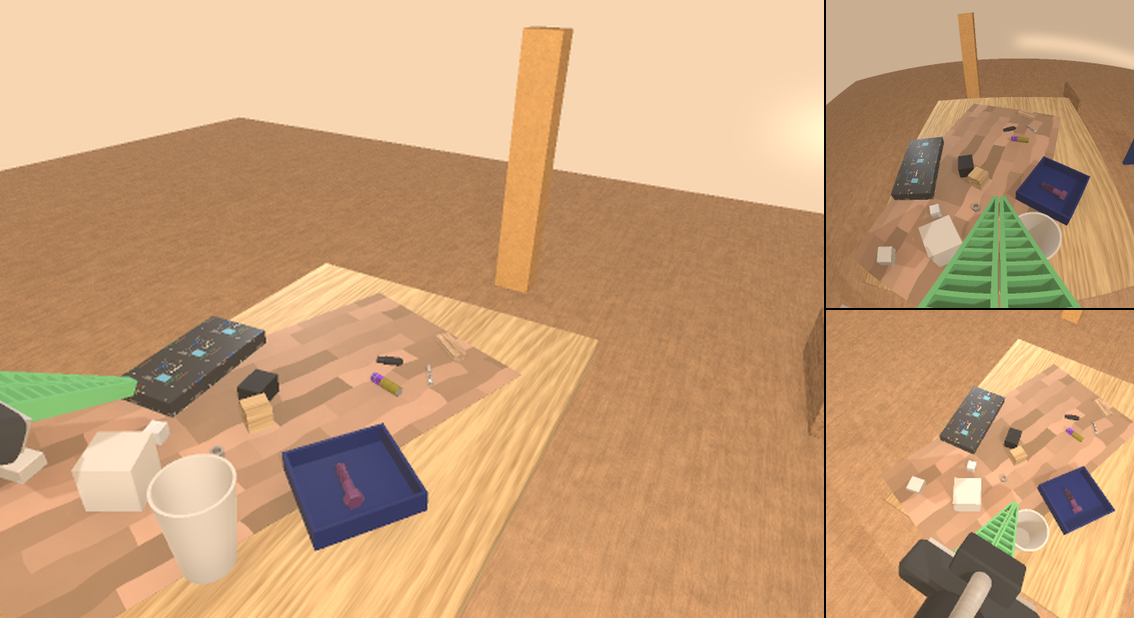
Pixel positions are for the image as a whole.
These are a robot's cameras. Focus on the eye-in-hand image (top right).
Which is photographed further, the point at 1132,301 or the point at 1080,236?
the point at 1132,301

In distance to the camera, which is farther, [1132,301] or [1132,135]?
[1132,135]

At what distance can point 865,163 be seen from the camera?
1890 mm

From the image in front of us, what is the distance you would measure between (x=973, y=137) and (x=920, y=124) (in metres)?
1.96

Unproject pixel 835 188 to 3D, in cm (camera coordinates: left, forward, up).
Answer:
(156.6, 165.1, -36.8)

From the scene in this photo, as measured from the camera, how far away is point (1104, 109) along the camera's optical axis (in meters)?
2.23

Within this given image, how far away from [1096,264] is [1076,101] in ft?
7.20

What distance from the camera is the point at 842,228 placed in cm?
129.5

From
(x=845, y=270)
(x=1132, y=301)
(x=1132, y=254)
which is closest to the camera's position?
(x=1132, y=254)

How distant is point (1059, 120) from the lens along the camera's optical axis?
23.21 inches

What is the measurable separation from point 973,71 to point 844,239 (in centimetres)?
236.6

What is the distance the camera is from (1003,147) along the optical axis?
520mm

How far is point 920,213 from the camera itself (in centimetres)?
38.9

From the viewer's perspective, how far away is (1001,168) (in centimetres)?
46.3

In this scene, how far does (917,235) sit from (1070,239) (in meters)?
0.30

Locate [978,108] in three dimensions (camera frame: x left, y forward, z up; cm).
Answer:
(0.9, 69.4, 16.7)

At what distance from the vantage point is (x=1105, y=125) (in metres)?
1.95
